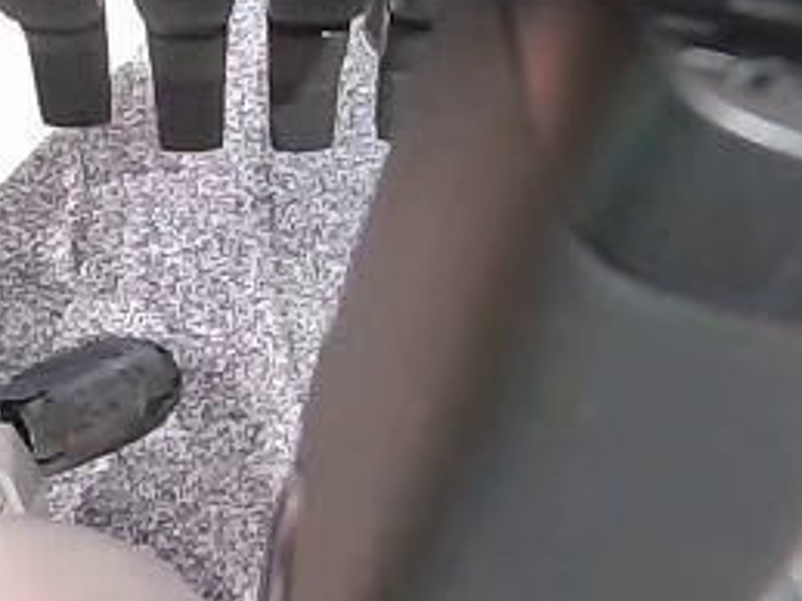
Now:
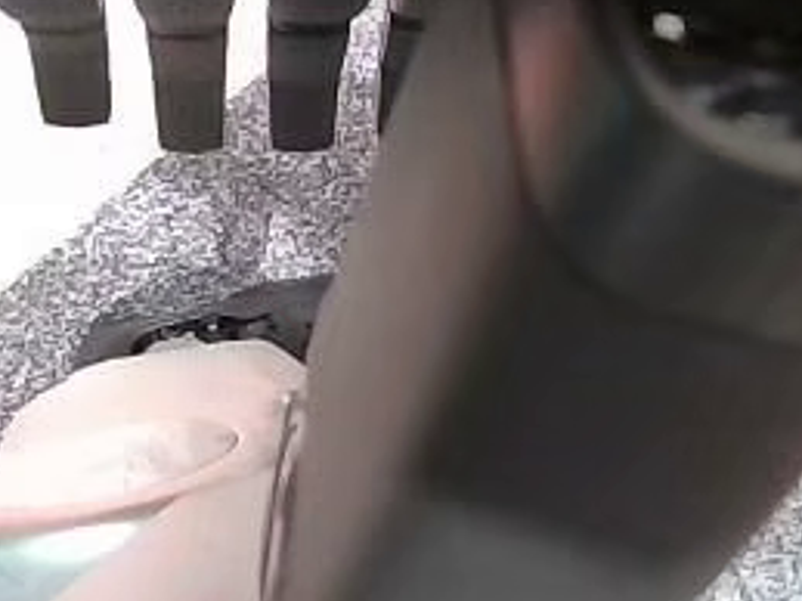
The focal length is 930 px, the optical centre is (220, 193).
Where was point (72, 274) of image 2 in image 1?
out of view
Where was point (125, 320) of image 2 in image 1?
out of view
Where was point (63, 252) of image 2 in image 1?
out of view
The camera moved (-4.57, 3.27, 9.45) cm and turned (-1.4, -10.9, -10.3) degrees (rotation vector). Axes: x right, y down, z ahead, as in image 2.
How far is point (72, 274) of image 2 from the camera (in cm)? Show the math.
Same point in image 1: out of view, so can't triangulate
Depth ≈ 53.8 cm
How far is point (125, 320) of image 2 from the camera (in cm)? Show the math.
Same point in image 1: out of view, so can't triangulate
Depth ≈ 53.6 cm
